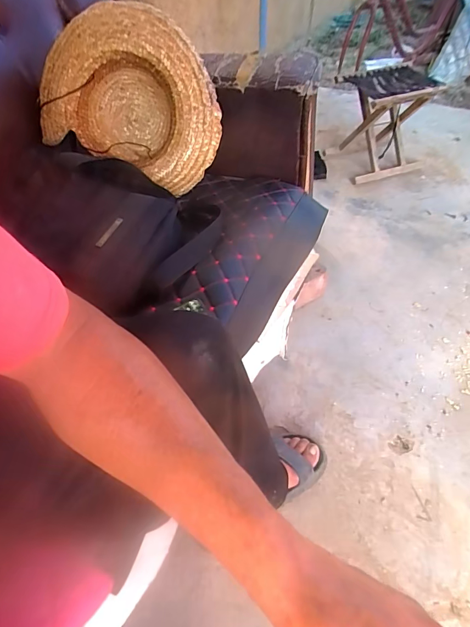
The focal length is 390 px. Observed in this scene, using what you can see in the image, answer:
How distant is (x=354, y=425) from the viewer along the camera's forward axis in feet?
2.77

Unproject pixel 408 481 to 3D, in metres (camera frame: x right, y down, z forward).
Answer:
(0.345, 0.333, 0.773)

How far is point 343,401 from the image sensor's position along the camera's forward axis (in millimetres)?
887

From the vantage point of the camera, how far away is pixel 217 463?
0.833ft

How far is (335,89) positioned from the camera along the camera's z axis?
2.00m

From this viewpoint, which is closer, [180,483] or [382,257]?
[180,483]

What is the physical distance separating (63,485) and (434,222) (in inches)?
52.08

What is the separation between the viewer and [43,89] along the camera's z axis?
76.0cm

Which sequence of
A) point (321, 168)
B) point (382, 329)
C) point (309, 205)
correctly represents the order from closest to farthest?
point (309, 205), point (382, 329), point (321, 168)

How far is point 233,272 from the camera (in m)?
0.67

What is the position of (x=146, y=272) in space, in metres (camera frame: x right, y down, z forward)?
(-0.149, -0.069, 0.657)

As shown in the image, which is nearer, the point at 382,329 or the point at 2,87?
the point at 2,87

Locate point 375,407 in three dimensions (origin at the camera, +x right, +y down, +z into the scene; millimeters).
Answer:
(315, 211, 873)

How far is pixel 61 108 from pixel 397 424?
939 millimetres

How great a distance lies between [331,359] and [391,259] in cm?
42.5

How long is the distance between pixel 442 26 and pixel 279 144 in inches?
78.45

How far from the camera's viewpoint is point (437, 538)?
0.71m

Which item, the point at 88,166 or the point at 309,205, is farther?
the point at 309,205

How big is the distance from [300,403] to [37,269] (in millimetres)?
715

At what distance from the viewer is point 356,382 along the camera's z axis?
3.008 feet

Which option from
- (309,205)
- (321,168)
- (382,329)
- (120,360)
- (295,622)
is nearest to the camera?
(295,622)

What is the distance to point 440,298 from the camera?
42.26 inches

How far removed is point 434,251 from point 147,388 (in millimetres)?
1178
